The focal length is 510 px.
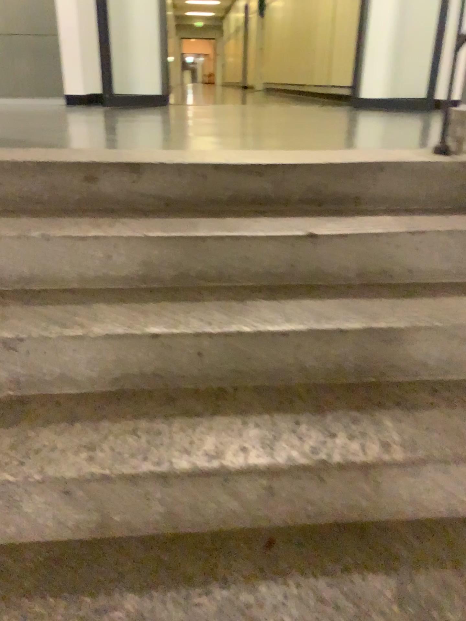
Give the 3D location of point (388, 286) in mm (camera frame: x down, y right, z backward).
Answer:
(-52, 466, -1520)

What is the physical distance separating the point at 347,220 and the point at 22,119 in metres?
1.97

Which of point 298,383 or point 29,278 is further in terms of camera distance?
point 29,278

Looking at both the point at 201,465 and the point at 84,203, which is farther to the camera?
the point at 84,203

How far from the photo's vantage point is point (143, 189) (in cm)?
166

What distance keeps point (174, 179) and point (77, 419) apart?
2.84 ft

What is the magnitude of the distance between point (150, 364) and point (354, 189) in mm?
946

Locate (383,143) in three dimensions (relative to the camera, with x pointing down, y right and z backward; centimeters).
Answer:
(-76, 72, -242)

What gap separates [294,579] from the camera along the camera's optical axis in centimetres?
98

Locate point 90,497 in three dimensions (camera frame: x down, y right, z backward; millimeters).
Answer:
(390, -286, -1026)

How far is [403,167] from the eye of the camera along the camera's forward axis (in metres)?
1.75

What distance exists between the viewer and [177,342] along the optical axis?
1244 mm

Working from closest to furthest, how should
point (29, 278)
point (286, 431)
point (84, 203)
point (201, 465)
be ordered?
point (201, 465), point (286, 431), point (29, 278), point (84, 203)

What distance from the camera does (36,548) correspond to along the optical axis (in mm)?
1041

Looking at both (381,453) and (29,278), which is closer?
(381,453)

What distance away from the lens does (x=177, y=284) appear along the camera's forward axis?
149cm

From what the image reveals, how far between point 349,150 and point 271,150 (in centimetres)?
31

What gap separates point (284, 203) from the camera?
5.54 feet

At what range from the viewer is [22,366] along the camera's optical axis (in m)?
1.23

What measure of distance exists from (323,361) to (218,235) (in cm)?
46

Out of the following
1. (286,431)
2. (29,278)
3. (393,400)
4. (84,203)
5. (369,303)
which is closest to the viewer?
(286,431)

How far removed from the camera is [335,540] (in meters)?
1.05

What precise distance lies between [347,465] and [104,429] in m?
0.53
